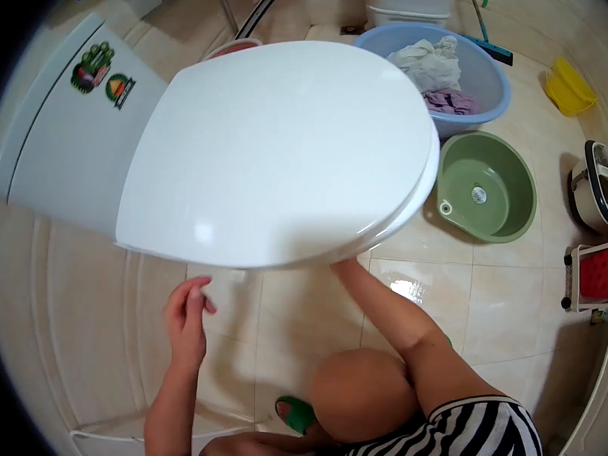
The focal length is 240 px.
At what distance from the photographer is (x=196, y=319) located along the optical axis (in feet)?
0.84

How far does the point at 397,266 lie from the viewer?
585 mm

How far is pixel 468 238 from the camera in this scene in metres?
0.54

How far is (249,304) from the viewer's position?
65.7cm

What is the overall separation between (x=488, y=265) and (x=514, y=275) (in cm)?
9.5

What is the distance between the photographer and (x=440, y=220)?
569 millimetres

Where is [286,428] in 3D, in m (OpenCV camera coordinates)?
(-0.077, 0.594, 0.504)

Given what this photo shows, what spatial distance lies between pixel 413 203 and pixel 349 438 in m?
0.34

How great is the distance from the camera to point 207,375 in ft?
2.18

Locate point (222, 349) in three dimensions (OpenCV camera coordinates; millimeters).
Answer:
(-279, 393, 664)

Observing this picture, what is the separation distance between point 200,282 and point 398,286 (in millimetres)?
486

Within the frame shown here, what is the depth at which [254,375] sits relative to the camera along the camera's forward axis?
60.7cm

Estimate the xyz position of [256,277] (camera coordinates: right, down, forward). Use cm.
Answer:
(-13.8, 14.2, 66.0)

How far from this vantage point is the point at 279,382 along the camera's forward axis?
0.58m

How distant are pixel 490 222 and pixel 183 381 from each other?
80.0cm

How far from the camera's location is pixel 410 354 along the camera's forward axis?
31.3 cm

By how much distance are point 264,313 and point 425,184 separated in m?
0.56

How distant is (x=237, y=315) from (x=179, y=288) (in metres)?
0.44
